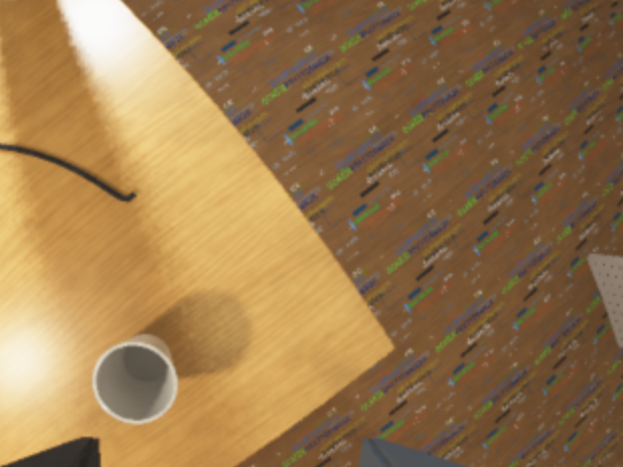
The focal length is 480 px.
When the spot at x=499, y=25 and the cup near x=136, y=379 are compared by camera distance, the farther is the spot at x=499, y=25.
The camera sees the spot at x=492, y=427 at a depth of 5.3 feet.
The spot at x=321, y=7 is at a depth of 4.8 feet.
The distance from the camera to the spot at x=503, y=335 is 5.3 feet.
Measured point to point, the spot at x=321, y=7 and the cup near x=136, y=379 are 4.5 feet apart.
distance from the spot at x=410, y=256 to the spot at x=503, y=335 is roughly 1.5 feet
